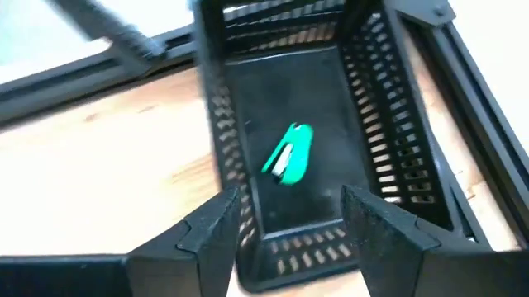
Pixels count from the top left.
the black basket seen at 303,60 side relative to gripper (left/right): Right.
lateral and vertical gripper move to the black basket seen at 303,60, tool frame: Right 0.6 inches, up 1.9 inches.
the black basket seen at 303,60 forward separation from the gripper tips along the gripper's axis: 4.4 inches.
